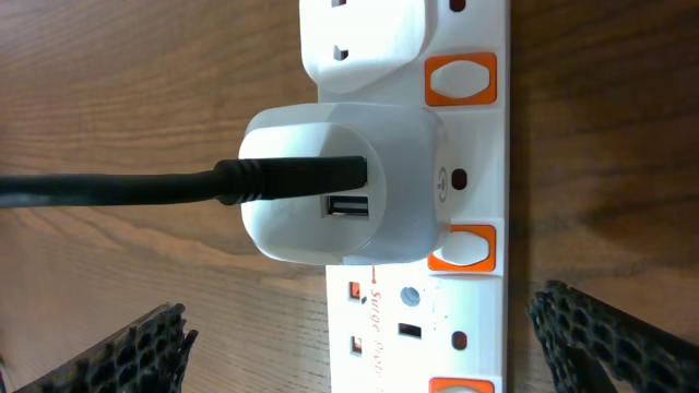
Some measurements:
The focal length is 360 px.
| offset from gripper axis to the white elongated power strip located at column 399, row 52 | 1.7 cm right; 6.5 cm up |
| fingers to the white elongated power strip located at column 399, row 52 forward along the gripper's pointing direction | 5.1 cm |
